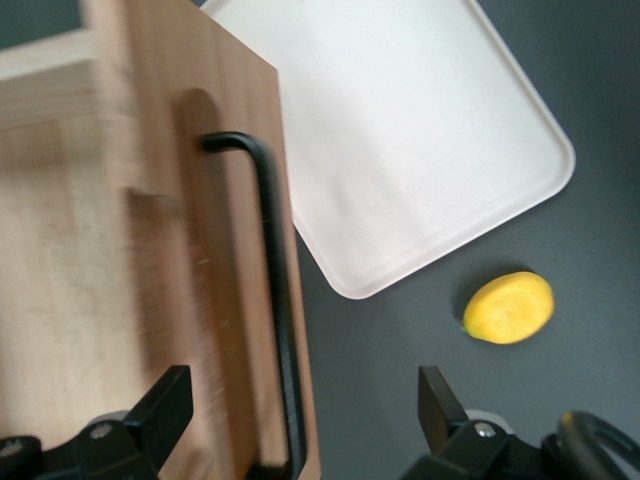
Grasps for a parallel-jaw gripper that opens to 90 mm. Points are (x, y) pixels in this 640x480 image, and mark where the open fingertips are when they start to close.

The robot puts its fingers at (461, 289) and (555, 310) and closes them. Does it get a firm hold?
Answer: Yes

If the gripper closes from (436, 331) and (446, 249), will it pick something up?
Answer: No

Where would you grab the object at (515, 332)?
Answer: [[487, 264], [517, 342]]

